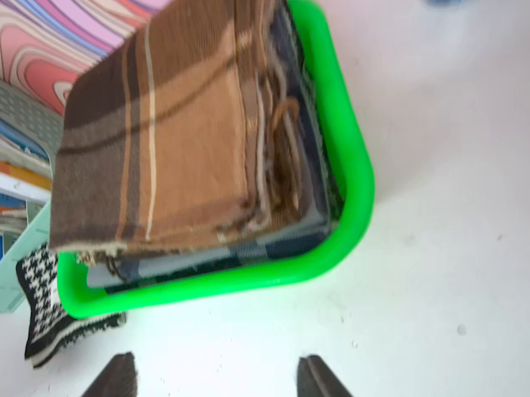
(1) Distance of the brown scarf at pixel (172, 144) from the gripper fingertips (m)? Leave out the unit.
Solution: 0.179
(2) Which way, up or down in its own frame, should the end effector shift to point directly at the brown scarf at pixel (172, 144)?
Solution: up
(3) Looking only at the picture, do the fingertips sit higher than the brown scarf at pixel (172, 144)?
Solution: no
